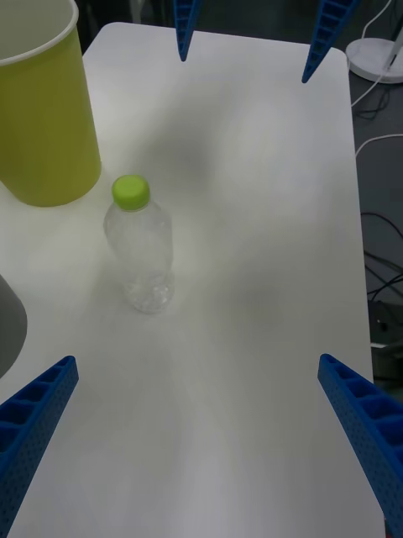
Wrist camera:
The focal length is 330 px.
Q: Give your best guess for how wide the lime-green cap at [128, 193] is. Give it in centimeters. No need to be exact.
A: ~3 cm
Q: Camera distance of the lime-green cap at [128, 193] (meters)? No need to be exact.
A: ~0.27 m
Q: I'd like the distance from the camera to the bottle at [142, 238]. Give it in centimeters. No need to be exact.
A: ~30 cm
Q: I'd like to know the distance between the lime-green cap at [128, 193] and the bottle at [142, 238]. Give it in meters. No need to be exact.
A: ~0.04 m
